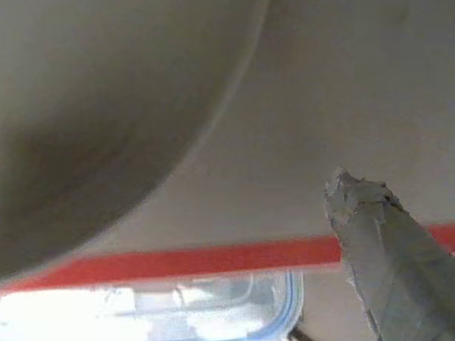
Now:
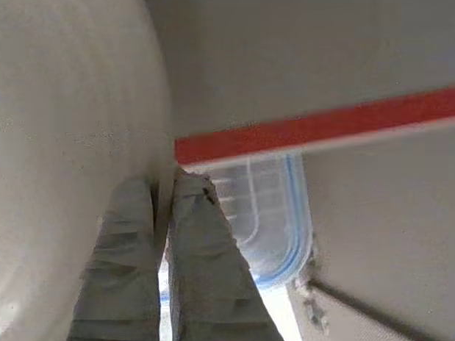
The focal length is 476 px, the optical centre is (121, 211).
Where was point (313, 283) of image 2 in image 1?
[294, 335]
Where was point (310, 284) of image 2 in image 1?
[291, 335]
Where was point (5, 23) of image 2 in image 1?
[36, 109]
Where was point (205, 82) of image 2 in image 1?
[235, 189]
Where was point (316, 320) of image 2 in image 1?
out of view
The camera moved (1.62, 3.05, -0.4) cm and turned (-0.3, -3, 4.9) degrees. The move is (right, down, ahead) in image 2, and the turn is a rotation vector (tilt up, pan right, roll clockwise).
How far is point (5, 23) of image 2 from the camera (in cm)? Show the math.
Match in image 1: (36, 109)
Lens distortion: small
Corrected for the turn = (36, 109) rotated by (0.3, 3, -4.9) degrees = (53, 114)
Parallax in y = 114 - 23 = 91 px
Pixels from centre = 114 - 211 = -97 px
Depth = (focal length * move down - pixels from centre * move ahead) / parallax = (476 * 3.05 - (-97) * (-0.4)) / 91 = (1451.8 - 38.8) / 91 = 1413 / 91 = 15.5 cm
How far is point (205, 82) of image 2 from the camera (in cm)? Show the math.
Match in image 1: (235, 189)
Lens distortion: small
Corrected for the turn = (235, 189) rotated by (0.3, 3, -4.9) degrees = (259, 175)
Parallax in y = 175 - 82 = 93 px
Pixels from centre = 175 - 211 = -36 px
Depth = (focal length * move down - pixels from centre * move ahead) / parallax = (476 * 3.05 - (-36) * (-0.4)) / 93 = (1451.8 - 14.4) / 93 = 1437.4 / 93 = 15.5 cm
